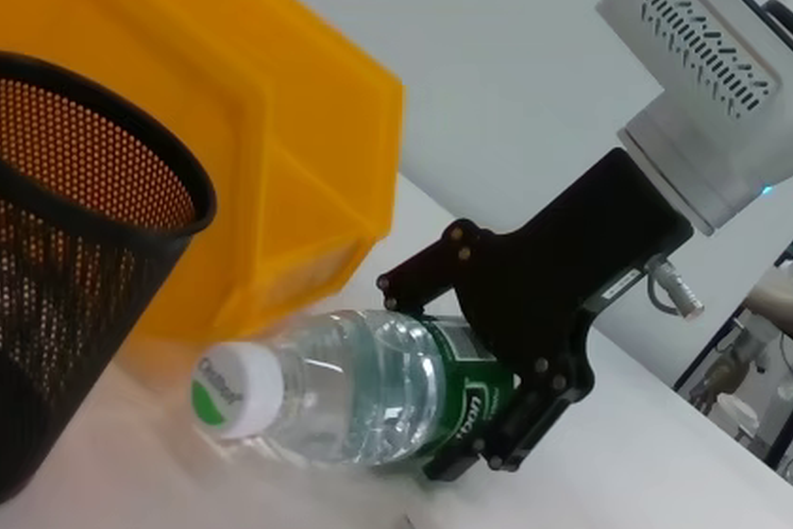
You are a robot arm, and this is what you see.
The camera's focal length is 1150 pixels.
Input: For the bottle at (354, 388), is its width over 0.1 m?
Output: no
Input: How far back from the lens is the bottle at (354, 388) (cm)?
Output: 42.5 cm
